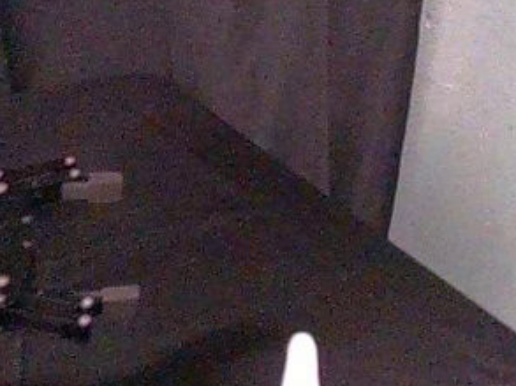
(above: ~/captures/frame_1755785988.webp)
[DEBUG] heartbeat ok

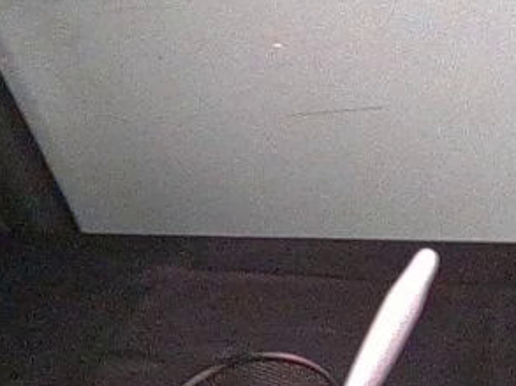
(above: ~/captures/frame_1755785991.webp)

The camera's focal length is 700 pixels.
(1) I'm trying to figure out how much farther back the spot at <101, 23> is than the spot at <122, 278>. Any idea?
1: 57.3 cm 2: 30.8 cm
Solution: 2
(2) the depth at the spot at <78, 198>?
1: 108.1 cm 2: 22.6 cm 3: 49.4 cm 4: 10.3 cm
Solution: 1
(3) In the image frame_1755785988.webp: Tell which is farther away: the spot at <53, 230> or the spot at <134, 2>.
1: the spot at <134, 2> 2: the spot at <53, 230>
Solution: 1
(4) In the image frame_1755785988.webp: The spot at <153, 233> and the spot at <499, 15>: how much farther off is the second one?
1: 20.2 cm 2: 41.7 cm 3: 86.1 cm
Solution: 1
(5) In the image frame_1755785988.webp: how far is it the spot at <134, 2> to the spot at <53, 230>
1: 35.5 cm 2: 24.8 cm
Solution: 1
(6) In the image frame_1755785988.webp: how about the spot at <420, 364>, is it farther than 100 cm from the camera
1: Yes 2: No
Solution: 2
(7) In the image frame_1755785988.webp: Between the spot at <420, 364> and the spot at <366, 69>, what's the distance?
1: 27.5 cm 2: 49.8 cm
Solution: 2
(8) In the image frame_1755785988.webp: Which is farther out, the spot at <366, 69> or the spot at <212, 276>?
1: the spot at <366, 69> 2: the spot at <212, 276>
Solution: 1
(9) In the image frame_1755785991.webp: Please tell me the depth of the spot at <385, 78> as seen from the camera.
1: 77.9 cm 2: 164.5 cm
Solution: 1
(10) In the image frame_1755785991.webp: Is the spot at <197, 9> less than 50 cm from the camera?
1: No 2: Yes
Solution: 1
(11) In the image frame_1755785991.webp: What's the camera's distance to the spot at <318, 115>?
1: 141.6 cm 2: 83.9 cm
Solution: 2
